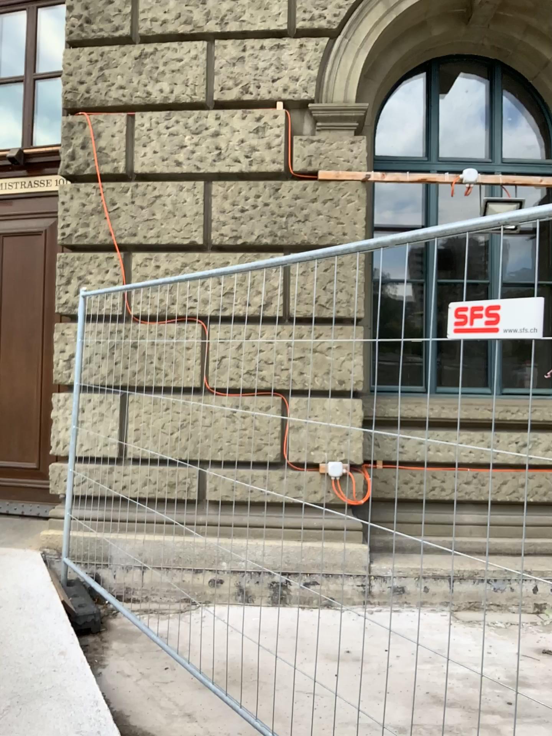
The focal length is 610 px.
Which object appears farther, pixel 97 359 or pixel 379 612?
pixel 97 359

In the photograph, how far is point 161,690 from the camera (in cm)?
300

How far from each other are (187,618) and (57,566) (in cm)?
105

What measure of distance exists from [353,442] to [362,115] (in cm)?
229

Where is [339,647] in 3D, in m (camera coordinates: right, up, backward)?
(0.35, -1.60, -3.49)

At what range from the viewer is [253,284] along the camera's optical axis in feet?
14.0

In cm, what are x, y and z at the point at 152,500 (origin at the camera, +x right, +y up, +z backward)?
(-88, -95, -434)

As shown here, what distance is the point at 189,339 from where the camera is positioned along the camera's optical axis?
162 inches

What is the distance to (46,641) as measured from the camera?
3035 millimetres

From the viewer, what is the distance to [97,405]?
173 inches

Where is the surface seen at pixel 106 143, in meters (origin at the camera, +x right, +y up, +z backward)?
(-1.25, 1.62, -4.50)

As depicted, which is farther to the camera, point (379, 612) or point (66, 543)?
point (66, 543)

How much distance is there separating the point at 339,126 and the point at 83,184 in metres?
1.89

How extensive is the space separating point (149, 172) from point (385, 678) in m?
3.58

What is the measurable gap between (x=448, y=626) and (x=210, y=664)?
149 centimetres

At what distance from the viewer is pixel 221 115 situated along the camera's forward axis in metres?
4.39

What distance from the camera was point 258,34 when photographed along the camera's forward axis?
4.38 meters

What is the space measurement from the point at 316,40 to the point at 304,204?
1175 millimetres

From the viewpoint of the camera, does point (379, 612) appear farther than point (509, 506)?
No

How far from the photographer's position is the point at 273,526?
423 centimetres

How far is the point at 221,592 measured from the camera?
13.6 ft
